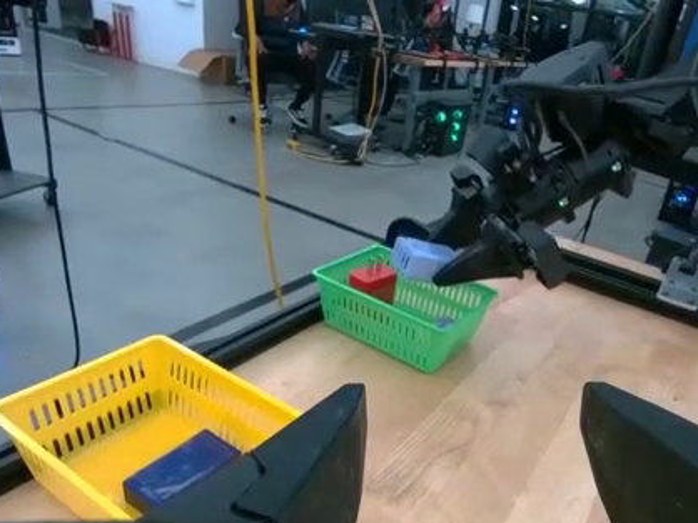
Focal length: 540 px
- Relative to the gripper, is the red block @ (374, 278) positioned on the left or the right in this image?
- left
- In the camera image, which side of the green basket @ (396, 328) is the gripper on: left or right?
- right
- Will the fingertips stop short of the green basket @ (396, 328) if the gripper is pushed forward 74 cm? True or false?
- false
